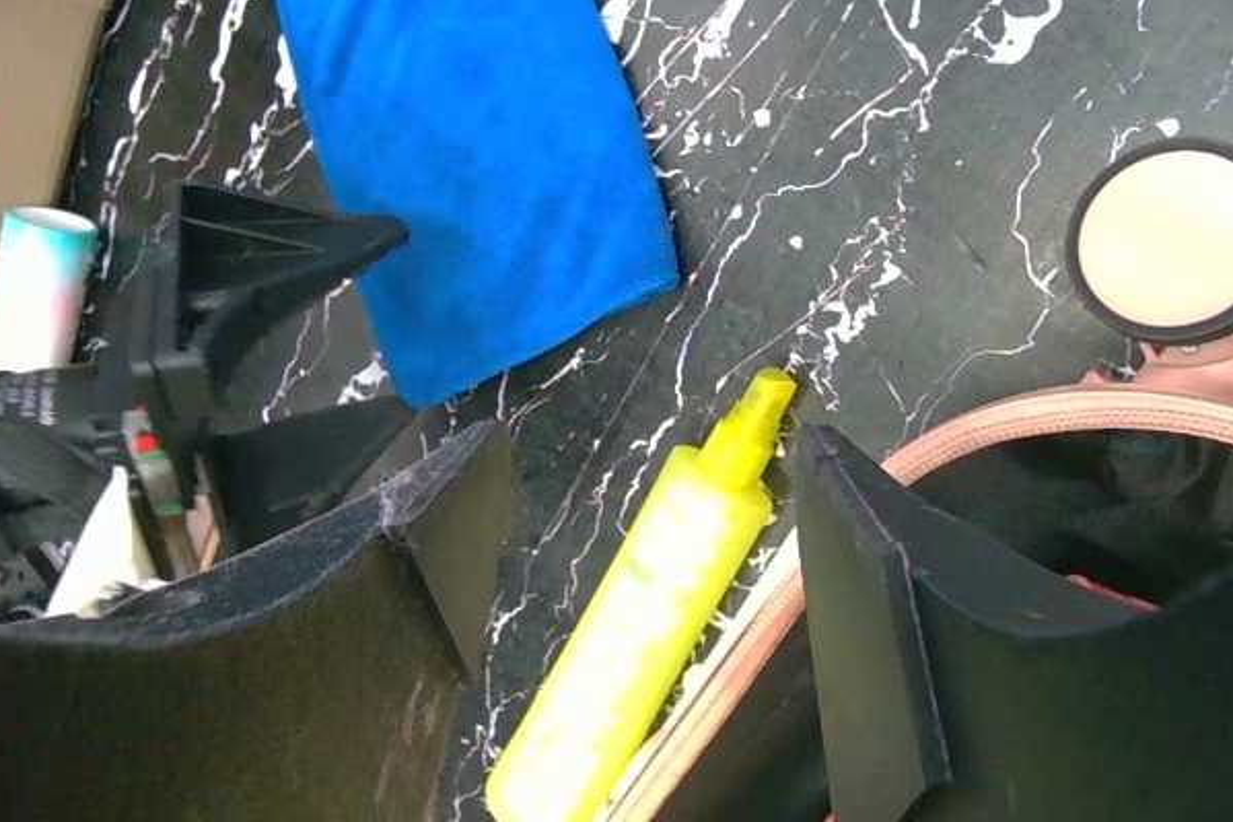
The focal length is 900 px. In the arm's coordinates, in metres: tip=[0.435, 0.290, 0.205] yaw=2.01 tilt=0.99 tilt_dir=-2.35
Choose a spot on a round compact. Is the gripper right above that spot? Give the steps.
Round compact: at (1190, 246)
Going straight down, the gripper lands at: (913, 398)
Gap right in the picture ≈ 0.085 m
Gap up in the picture ≈ 0.042 m
Picture right, in the arm's axes = (cos(yaw), sin(yaw)) = (cos(2.01), sin(2.01)) = (-0.425, 0.905)
Picture up, in the arm's axes = (-sin(yaw), cos(yaw)) = (-0.905, -0.425)
Move = gap right × picture right + gap up × picture up = 0.085 × (-0.425, 0.905) + 0.042 × (-0.905, -0.425) = (-0.074, 0.059) m
Target = tip + move = (0.435, 0.290) + (-0.074, 0.059) = (0.361, 0.349) m
Distance to move = √((-0.074)² + 0.059²) = 0.095 m
Lined up (within 0.02 m)? 0.095 ≥ 0.02, so no
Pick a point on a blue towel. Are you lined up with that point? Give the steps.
Blue towel: at (470, 110)
Going straight down, the gripper lands at: (913, 398)
Gap right in the picture ≈ -0.181 m
Gap up in the picture ≈ 0.121 m
Picture right, in the arm's axes = (cos(yaw), sin(yaw)) = (cos(2.01), sin(2.01)) = (-0.425, 0.905)
Picture up, in the arm's axes = (-sin(yaw), cos(yaw)) = (-0.905, -0.425)
Move = gap right × picture right + gap up × picture up = -0.181 × (-0.425, 0.905) + 0.121 × (-0.905, -0.425) = (-0.033, -0.215) m
Target = tip + move = (0.435, 0.290) + (-0.033, -0.215) = (0.402, 0.075) m
Distance to move = √((-0.033)² + (-0.215)²) = 0.218 m
Lined up (within 0.02 m)? 0.218 ≥ 0.02, so no
